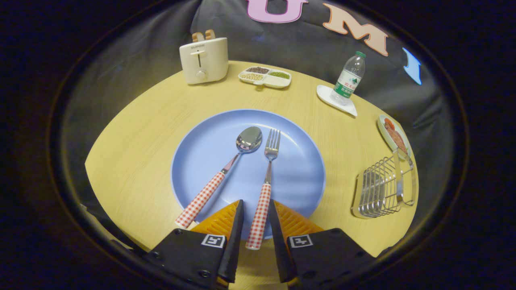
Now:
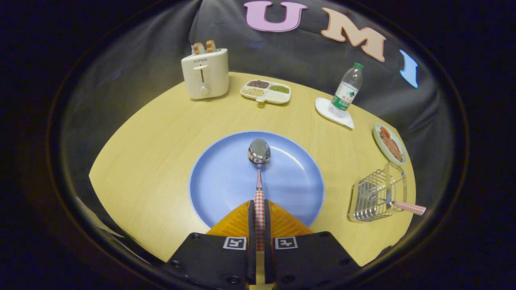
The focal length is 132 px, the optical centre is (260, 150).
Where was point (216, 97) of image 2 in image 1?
[214, 82]
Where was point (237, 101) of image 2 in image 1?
[235, 85]
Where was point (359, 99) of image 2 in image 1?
[362, 92]
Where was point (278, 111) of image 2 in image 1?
[276, 95]
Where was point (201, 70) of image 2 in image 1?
[198, 55]
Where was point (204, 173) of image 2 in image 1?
[190, 153]
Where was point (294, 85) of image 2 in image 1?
[294, 73]
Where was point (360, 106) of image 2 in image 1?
[363, 97]
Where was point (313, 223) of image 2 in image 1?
[312, 217]
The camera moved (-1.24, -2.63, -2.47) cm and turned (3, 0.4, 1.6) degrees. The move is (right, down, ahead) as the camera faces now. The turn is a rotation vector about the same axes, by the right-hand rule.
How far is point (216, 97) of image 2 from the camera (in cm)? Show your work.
In image 1: (214, 82)
Lens distortion: too large to triangulate
Depth by eye ≈ 37.7 cm
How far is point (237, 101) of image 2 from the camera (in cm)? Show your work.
In image 1: (235, 85)
Lens distortion: too large to triangulate
Depth by eye ≈ 36.7 cm
